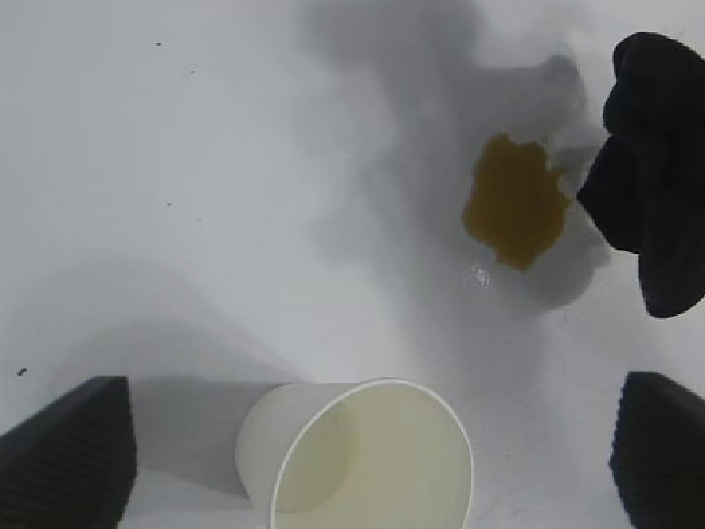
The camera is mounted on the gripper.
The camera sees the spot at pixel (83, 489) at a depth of 0.106 m.
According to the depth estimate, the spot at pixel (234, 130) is 0.278 m from the camera.
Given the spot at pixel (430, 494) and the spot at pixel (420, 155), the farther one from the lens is the spot at pixel (420, 155).
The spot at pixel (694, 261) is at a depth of 0.273 m.
